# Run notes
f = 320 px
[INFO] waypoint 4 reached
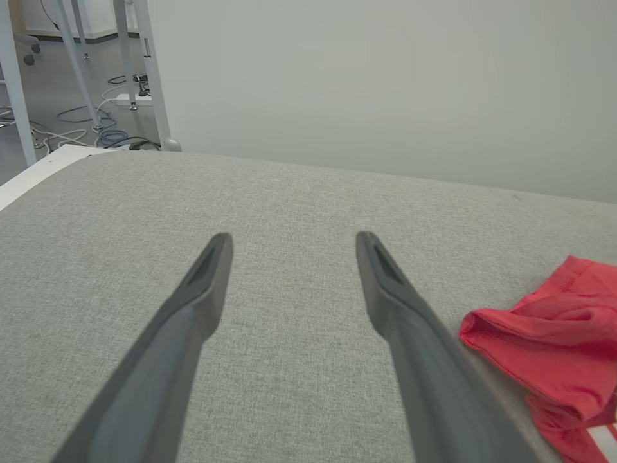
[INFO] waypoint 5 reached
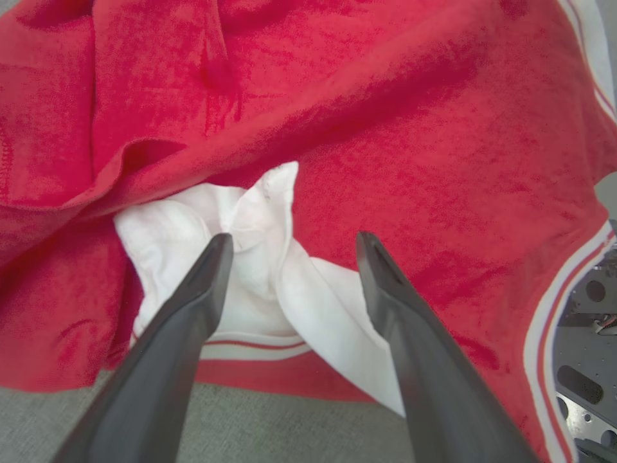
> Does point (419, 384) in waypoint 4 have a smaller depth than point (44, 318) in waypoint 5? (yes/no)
yes
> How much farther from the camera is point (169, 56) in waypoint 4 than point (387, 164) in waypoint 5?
42.7 centimetres
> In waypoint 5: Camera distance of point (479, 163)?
16.4 centimetres
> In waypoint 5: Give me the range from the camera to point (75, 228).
11.1 centimetres
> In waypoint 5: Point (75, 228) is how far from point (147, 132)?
5.4 centimetres
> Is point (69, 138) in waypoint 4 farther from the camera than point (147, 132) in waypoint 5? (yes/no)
yes
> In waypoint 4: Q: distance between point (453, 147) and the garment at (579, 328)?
49.9 centimetres
